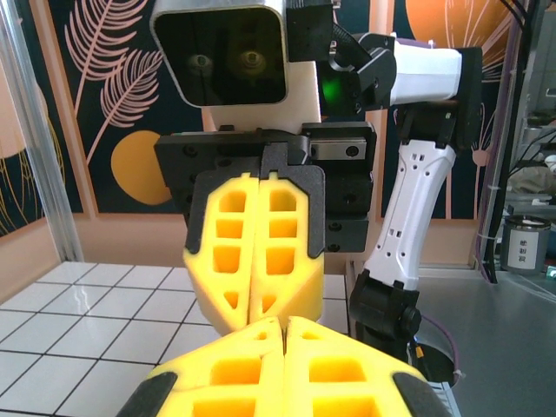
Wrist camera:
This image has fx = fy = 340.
The camera sees the surface at column 209, row 134 at a depth of 162 mm.
Of the surface at column 551, row 175 and the surface at column 319, row 147, the lower depth value goes to the surface at column 319, row 147.
Of the surface at column 287, row 140 and the surface at column 503, row 169, the camera is farther from the surface at column 503, row 169.
Of the two, the surface at column 466, row 342 and the surface at column 402, row 320, the one nearest the camera is the surface at column 402, row 320.
